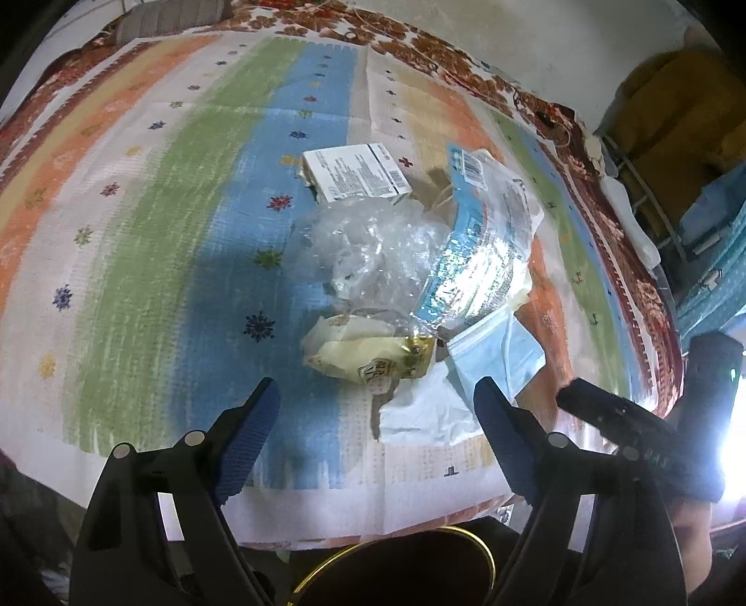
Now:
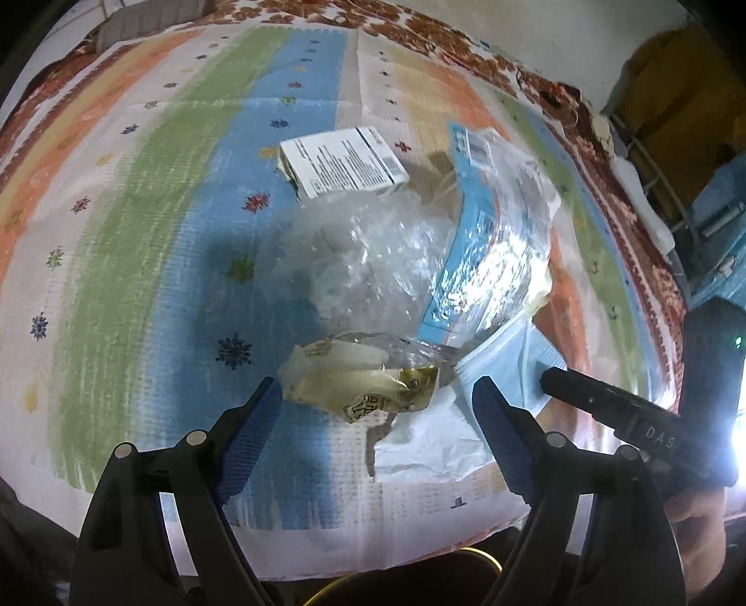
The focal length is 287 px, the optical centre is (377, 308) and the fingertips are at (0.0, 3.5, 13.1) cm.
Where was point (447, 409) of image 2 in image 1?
[441, 381]
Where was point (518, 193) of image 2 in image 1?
[504, 205]
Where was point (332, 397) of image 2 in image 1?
[349, 359]
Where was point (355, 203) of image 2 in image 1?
[372, 207]
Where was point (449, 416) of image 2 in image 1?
[443, 387]
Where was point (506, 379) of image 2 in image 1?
[491, 359]
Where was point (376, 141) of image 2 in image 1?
[384, 156]
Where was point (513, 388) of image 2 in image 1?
[497, 366]
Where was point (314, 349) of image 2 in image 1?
[335, 320]
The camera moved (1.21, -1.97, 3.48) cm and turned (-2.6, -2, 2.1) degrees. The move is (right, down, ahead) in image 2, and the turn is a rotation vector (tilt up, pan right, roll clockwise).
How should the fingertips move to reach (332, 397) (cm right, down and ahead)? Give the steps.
Match in image 1: (349, 359)
Lens distortion: small
With the camera's turn undone = (349, 359) rotated by (2.6, 2, -2.1) degrees = (361, 346)
Disparity in y = 346 − 397 = -51 px
Pixels from centre = 346 − 308 = 38 px
Depth = (focal length × move down − pixels from centre × move ahead) / disparity = (287 × (-1.97) − 38 × 3.48) / (-51) = (-565.39 − 132.24) / (-51) = -697.63 / (-51) = 13.7 cm
Right of the camera ≈ -2.3 cm
Down from the camera ≈ 4.5 cm
From the fingertips = (right, down, depth) − fingertips = (-2.3, 4.5, 13.7) − (0.0, 3.5, 13.1) = (-2.3, 1.0, 0.6) cm
Is that point where the fingertips would close? maybe
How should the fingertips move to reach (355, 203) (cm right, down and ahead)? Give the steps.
Match in image 1: (372, 207)
Lens distortion: small
With the camera's turn undone = (372, 207) rotated by (2.6, 2, -2.1) degrees = (378, 192)
Disparity in x = 378 − 355 = 23 px
Pixels from centre = 378 − 377 = 1 px
Depth = (focal length × move right − pixels from centre × move ahead) / disparity = (287 × 1.21 − 1 × 3.48) / 23 = (347.27 − 3.48) / 23 = 343.79 / 23 = 14.9 cm
Right of the camera ≈ -1.2 cm
Down from the camera ≈ -5.7 cm
From the fingertips = (right, down, depth) − fingertips = (-1.2, -5.7, 14.9) − (0.0, 3.5, 13.1) = (-1.2, -9.2, 1.8) cm
Is that point where the fingertips would close? no
